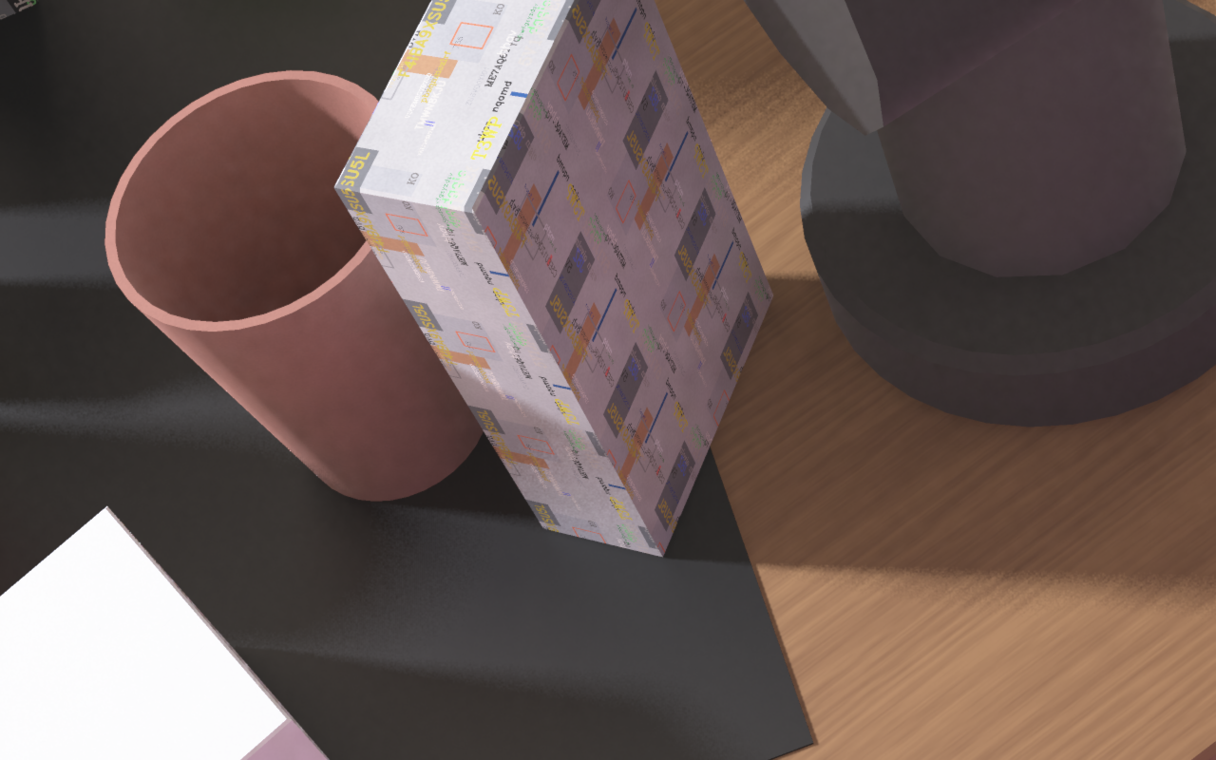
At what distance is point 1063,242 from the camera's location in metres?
0.69

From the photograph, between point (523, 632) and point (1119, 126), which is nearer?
point (1119, 126)

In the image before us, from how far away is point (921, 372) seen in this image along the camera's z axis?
2.336 feet

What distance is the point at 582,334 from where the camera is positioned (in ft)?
2.15

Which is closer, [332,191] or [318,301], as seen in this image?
[318,301]

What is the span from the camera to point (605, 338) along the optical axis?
668 mm

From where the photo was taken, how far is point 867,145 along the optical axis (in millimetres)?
743

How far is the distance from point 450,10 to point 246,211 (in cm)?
13.9

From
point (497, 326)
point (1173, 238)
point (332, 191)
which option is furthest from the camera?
point (332, 191)

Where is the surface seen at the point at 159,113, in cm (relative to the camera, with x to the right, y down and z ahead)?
(-15.3, -9.1, 87.9)

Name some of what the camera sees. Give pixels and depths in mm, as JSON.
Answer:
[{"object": "cup", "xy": [262, 246], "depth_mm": 753}]

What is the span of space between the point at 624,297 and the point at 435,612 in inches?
4.85

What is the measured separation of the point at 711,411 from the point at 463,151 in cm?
16.3

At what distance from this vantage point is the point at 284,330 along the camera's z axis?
0.67 metres

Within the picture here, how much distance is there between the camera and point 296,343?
0.68m

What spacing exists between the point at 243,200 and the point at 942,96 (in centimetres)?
21.3

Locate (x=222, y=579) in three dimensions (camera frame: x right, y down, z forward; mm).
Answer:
(-115, 60, 767)

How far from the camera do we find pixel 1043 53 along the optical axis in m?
0.63
